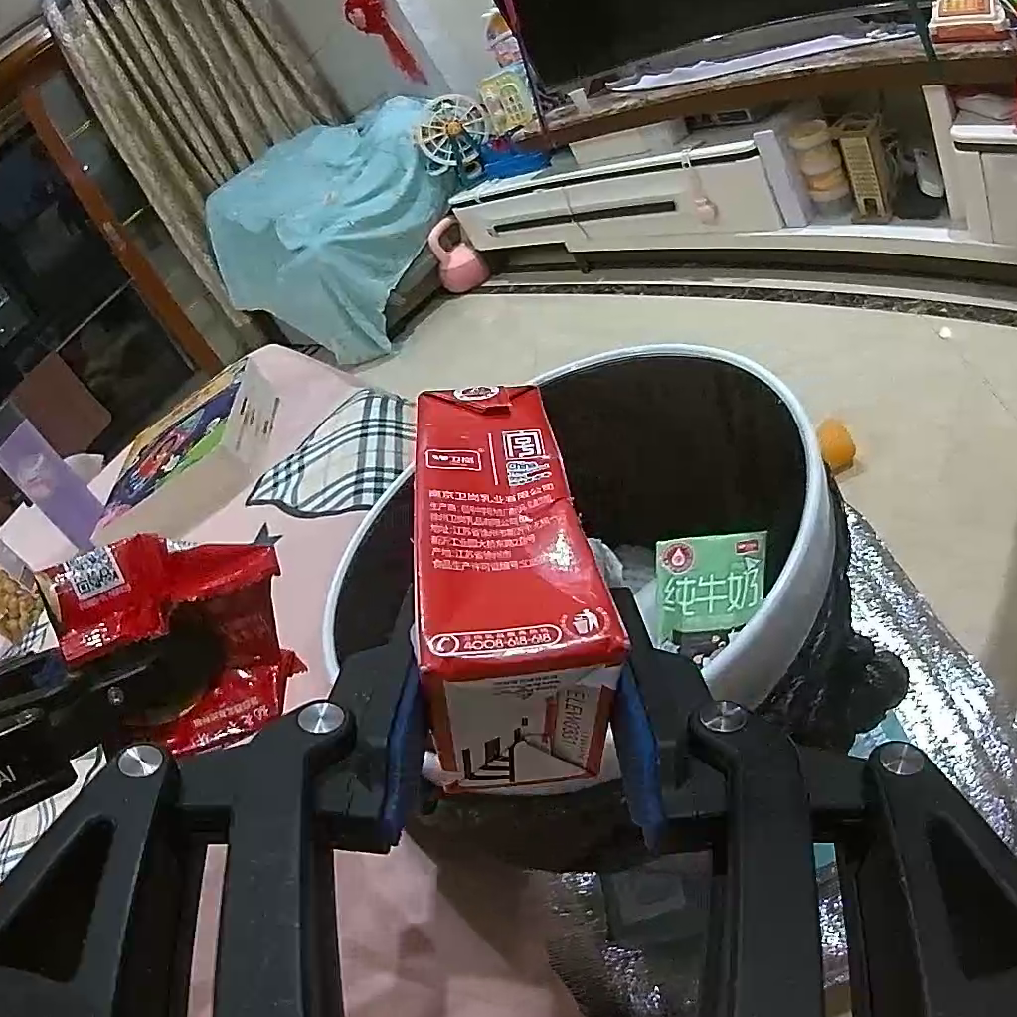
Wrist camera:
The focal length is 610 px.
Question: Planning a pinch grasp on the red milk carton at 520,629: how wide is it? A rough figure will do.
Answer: I'd put it at 30 millimeters.

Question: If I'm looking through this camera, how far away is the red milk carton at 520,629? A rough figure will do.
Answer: Approximately 89 millimeters.

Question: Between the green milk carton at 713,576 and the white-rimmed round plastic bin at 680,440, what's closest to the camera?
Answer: Looks like the green milk carton.

